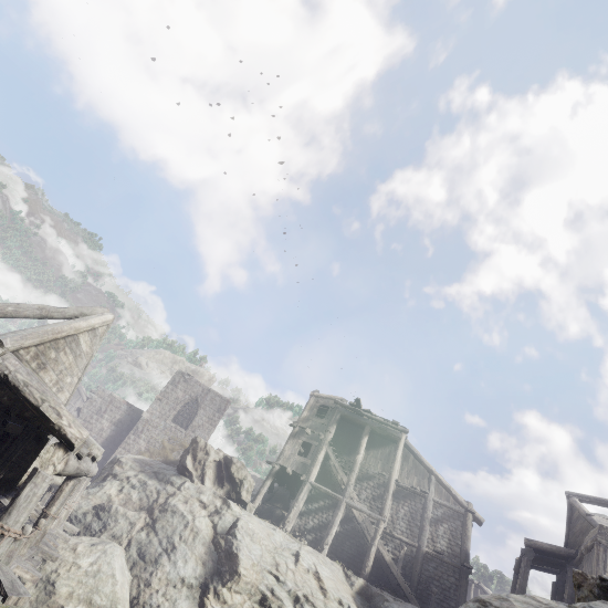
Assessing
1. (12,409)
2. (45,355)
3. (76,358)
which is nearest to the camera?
(12,409)

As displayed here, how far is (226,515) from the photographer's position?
16.1 meters

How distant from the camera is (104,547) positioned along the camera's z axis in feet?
44.0

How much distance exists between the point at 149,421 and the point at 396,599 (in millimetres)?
23257

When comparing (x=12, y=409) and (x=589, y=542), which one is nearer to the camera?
(x=12, y=409)

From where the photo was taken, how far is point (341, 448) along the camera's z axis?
82.1 ft

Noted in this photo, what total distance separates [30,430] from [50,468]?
474cm

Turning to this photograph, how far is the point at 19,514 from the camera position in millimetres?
6659

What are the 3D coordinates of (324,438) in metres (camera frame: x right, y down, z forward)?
(1.41, 8.92, 23.33)

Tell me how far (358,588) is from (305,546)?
3.21 metres

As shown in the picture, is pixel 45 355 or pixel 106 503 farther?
pixel 106 503

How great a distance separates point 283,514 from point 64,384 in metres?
15.7

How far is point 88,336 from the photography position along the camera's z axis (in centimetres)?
1191

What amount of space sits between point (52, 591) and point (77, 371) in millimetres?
7055

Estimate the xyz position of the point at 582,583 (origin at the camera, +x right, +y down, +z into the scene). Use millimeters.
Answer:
(4922, 4947, 6153)

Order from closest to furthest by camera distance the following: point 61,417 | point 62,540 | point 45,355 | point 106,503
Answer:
point 61,417 → point 45,355 → point 62,540 → point 106,503

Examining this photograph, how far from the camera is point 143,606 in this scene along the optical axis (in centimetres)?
1283

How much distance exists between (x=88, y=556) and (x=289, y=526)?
10.5 metres

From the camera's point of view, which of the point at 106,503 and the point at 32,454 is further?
the point at 106,503

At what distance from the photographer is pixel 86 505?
653 inches

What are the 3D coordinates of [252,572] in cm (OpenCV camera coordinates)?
(-199, 1066, 1417)

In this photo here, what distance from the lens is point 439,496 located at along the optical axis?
22.6 metres

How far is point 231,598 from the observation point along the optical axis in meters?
13.3
